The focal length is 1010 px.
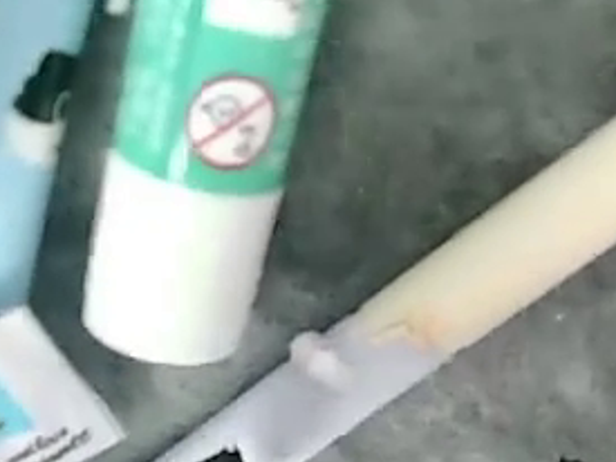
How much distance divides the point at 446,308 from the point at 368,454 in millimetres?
28

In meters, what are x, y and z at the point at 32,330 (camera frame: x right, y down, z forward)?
(-0.033, 0.012, 0.121)

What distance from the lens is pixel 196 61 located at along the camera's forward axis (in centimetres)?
10.6

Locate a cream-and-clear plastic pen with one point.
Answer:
[601, 182]

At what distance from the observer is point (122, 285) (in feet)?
0.379

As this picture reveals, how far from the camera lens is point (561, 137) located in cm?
12.3

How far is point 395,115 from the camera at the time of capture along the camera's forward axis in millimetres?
124

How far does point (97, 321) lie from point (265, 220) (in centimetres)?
2.3

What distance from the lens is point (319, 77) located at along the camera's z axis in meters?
0.124

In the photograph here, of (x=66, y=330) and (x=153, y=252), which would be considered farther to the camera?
(x=66, y=330)

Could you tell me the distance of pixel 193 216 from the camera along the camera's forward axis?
11.1 cm

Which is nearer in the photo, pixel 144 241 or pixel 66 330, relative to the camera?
pixel 144 241

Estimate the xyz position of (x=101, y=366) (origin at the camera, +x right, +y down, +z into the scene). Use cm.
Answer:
(-2.8, 1.9, 13.8)

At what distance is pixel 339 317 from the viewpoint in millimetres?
133

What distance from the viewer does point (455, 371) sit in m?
0.134

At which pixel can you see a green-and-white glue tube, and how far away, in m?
[222, 84], 0.106 m

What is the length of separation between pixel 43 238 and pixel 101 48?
0.026 m

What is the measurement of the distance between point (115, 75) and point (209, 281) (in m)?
0.029
